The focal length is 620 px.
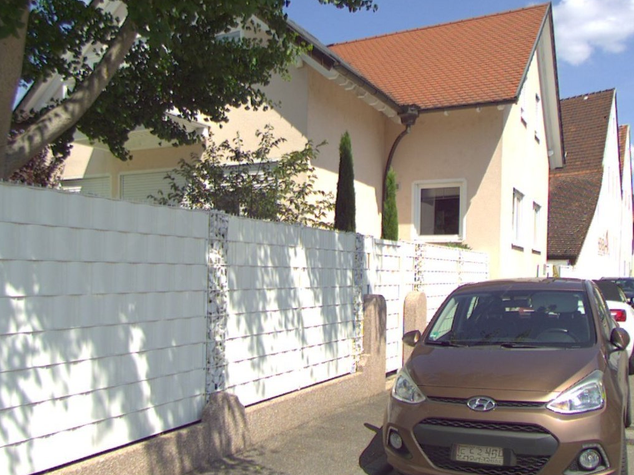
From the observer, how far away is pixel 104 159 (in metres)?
14.3

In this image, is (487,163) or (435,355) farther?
(487,163)

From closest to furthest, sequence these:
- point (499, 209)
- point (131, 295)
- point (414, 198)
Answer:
point (131, 295) < point (499, 209) < point (414, 198)

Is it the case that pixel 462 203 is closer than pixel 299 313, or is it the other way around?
pixel 299 313

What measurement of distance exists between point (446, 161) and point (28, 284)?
40.7 ft

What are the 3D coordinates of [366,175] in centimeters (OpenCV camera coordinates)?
(114, -136, 1445)

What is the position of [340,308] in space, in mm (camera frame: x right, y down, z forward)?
(268, 786, 7129)

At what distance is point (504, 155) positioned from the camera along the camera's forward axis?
1419 cm

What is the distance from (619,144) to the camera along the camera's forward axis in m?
35.1

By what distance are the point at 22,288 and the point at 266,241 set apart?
2.60m

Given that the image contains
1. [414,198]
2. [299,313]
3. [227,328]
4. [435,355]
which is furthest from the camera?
[414,198]

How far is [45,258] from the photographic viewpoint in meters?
3.56

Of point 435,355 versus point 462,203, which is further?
point 462,203

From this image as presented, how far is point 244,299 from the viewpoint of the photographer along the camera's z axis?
5.39m

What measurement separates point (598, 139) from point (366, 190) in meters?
21.7

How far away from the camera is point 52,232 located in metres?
3.62

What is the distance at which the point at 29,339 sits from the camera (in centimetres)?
344

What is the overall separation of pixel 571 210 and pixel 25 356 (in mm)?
27198

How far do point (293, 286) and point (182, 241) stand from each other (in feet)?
5.90

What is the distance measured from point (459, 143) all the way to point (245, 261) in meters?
10.3

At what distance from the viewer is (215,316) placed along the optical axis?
4.96 m

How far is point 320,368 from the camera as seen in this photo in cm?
666

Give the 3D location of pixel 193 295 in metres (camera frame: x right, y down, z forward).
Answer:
(-0.96, 0.43, 4.76)
